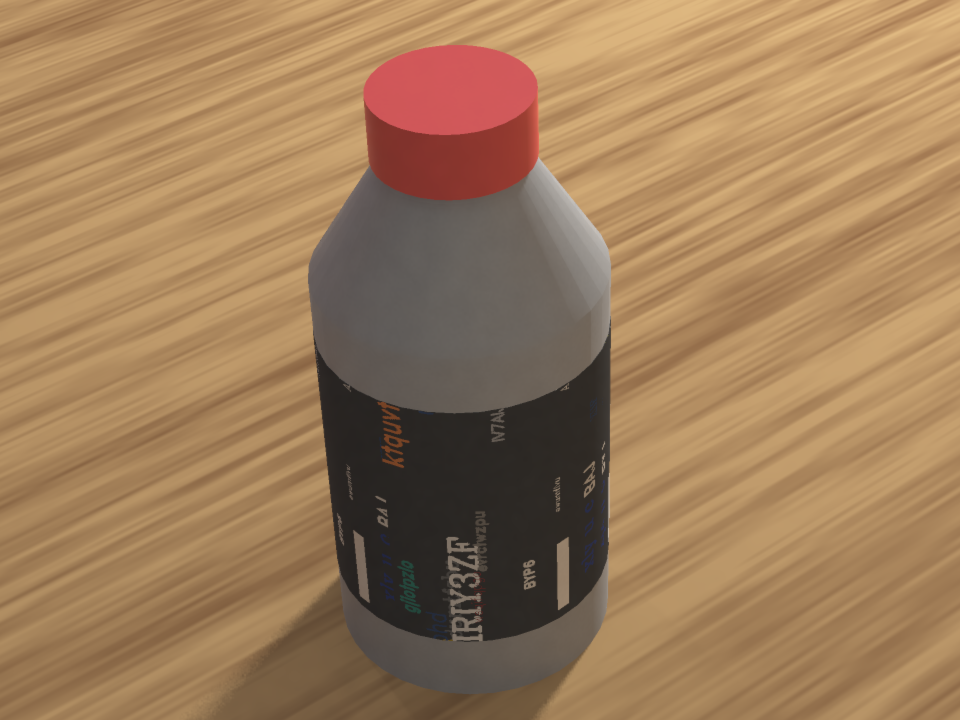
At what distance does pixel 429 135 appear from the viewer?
1.092 ft

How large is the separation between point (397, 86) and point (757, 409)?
0.154m

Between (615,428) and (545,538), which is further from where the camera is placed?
(615,428)

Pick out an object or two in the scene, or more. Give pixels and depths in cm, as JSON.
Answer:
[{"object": "bottle", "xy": [464, 383], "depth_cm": 34.9}]

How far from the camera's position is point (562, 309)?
0.351 meters

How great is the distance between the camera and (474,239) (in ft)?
1.126

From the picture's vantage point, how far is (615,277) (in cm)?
50.6

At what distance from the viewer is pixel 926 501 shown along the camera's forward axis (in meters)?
0.438

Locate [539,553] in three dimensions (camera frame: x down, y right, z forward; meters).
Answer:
(0.037, 0.011, 0.379)

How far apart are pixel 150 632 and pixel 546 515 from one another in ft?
0.309

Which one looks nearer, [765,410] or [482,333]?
[482,333]

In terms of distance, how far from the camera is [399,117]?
337 mm

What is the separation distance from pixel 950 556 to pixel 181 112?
26.5 centimetres

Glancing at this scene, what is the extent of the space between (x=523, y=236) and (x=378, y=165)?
2.8 cm

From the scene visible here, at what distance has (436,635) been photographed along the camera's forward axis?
1.276ft

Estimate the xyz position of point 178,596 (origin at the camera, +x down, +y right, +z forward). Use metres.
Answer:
(0.050, -0.063, 0.422)

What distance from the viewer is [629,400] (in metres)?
0.468

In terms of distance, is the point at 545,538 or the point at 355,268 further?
the point at 545,538
